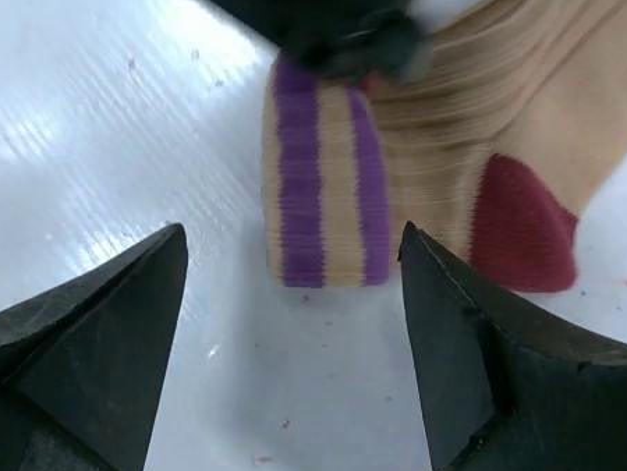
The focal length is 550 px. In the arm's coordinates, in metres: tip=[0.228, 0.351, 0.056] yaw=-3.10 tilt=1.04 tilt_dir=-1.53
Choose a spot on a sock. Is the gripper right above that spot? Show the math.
Sock: pixel (545, 84)
Going straight down, the gripper lands at: (292, 242)
Gap right in the picture ≈ 0.089 m
Gap up in the picture ≈ 0.057 m
Picture right, in the arm's axes = (cos(yaw), sin(yaw)) = (cos(-3.10), sin(-3.10)) = (-0.999, -0.042)
Picture up, in the arm's axes = (-sin(yaw), cos(yaw)) = (0.042, -0.999)
Move = gap right * picture right + gap up * picture up = 0.089 * (-0.999, -0.042) + 0.057 * (0.042, -0.999) = (-0.087, -0.061) m
Goal = tip + move = (0.228, 0.351) + (-0.087, -0.061) = (0.141, 0.290) m
Distance to move = sqrt((-0.087)^2 + (-0.061)^2) = 0.106 m
Lined up (within 0.02 m)? 0.106 >= 0.02, so no
